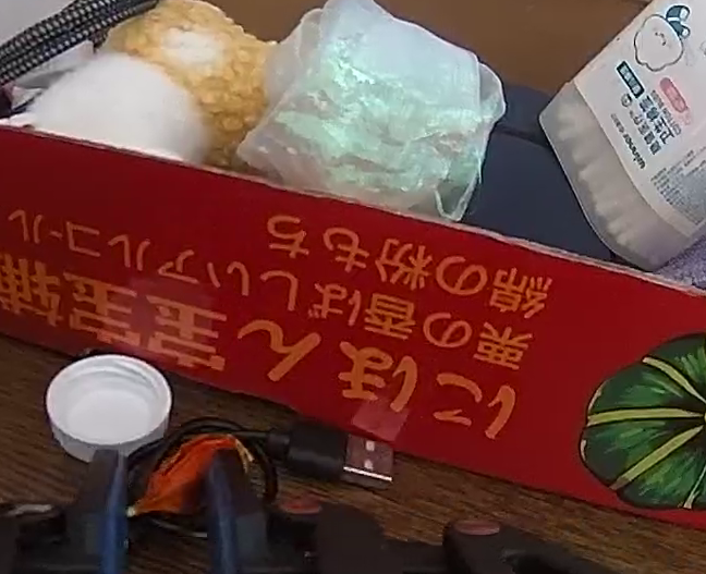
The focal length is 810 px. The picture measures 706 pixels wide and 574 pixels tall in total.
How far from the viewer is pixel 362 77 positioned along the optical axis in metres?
0.193

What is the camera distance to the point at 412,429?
0.193m

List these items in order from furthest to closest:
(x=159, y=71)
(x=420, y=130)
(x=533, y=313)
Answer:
1. (x=159, y=71)
2. (x=420, y=130)
3. (x=533, y=313)

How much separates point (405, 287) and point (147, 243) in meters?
0.057

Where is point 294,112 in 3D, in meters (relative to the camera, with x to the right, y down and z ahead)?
(-0.013, -0.042, 0.195)

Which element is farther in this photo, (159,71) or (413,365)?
(159,71)

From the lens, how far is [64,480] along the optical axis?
6.95 inches

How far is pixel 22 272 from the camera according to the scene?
19.0cm

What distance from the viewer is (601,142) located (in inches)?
9.78

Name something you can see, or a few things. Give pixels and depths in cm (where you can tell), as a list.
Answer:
- small cap (107, 404)
- short cable (274, 456)
- box (274, 298): 17.7 cm

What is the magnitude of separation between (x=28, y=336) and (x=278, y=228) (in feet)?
0.283

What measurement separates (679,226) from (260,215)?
143mm

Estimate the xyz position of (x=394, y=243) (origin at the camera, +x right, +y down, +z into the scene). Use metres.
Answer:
(0.008, -0.009, 0.161)

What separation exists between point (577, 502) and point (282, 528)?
0.121m

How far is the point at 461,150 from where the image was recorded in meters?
0.200

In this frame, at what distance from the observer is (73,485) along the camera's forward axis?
0.176m

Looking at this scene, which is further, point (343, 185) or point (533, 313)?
point (343, 185)

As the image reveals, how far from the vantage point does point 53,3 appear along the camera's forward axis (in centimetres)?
35.8
